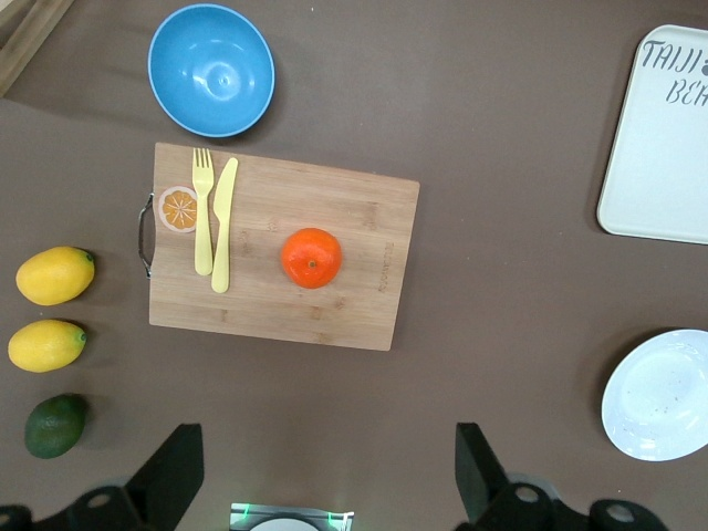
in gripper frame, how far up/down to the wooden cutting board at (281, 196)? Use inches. up: 4.8 in
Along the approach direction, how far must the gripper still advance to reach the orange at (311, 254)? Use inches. approximately 13.7 in
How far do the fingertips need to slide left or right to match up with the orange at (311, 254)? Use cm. left: 4.5 cm
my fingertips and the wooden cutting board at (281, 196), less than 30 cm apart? no
